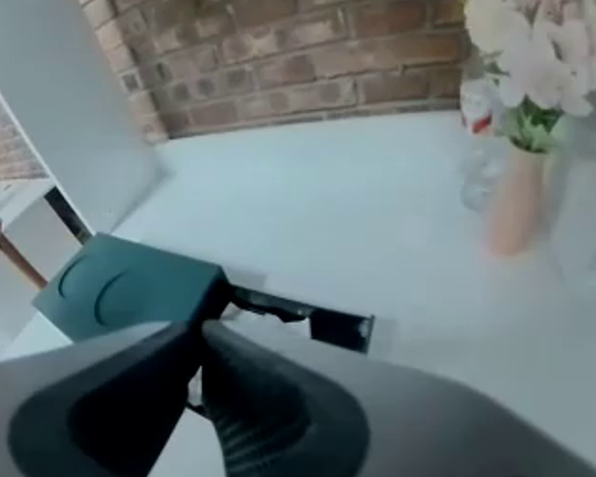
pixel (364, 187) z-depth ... 0.446 m
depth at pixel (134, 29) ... 0.407 m
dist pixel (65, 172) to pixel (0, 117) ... 0.869 m
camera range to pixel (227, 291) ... 0.308 m
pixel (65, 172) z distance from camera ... 0.357 m
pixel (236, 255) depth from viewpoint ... 0.403 m
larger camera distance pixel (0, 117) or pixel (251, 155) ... pixel (0, 117)
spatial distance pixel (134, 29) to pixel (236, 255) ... 0.497 m
